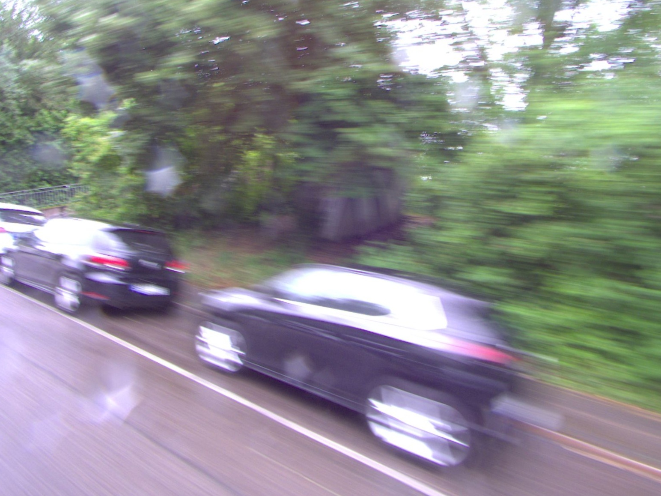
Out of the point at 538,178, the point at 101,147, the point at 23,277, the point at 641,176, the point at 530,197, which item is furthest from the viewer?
the point at 101,147

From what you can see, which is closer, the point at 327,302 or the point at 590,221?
the point at 327,302

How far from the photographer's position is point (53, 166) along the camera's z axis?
66.4 feet

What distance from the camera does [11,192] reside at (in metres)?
19.5

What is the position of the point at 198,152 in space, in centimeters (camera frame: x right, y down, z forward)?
(-452, -315, 1496)

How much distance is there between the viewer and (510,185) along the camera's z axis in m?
6.77

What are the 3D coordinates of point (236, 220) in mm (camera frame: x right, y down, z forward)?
(-3386, -945, 15736)

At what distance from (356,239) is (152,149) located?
610 centimetres

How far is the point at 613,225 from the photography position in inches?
212

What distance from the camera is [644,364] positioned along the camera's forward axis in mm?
5210

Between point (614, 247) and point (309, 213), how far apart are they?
7.76 metres

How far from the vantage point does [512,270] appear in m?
6.92

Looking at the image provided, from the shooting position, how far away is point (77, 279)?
6475 mm

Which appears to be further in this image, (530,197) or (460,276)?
(460,276)

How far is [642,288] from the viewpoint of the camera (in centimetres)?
633

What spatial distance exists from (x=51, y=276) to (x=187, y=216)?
10.6 m

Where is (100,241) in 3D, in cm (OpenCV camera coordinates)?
(-339, -9, 653)

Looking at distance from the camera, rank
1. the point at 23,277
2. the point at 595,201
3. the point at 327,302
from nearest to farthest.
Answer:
1. the point at 327,302
2. the point at 595,201
3. the point at 23,277

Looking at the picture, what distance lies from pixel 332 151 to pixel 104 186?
386 inches

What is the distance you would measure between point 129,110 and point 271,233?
5.53 m

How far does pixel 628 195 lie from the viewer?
5628 mm

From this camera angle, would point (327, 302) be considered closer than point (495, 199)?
Yes

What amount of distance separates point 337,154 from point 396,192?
573 centimetres
